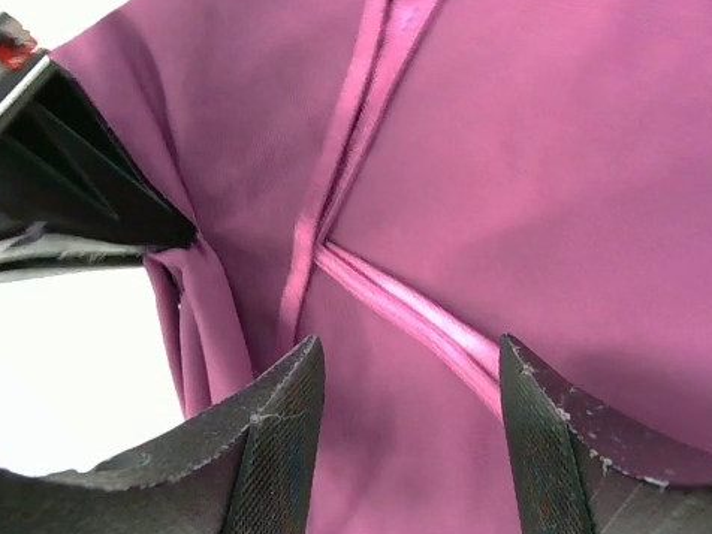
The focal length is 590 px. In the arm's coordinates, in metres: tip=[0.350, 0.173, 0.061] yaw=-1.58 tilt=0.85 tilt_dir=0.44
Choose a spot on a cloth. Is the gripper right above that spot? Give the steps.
Cloth: at (394, 114)
Where the gripper would land: (476, 322)
Offset right in the picture ≈ -0.030 m
Offset up in the picture ≈ 0.070 m
Picture right, in the arm's axes = (cos(yaw), sin(yaw)) = (cos(-1.58), sin(-1.58)) = (-0.009, -1.000)
Picture up, in the arm's axes = (-sin(yaw), cos(yaw)) = (1.000, -0.009)
Move = offset right * picture right + offset up * picture up = -0.030 * (-0.009, -1.000) + 0.070 * (1.000, -0.009) = (0.070, 0.029) m
Goal = tip + move = (0.350, 0.173) + (0.070, 0.029) = (0.420, 0.202) m
Distance to move = sqrt(0.070^2 + 0.029^2) = 0.076 m
Lined up (within 0.02 m)? 0.076 >= 0.02, so no
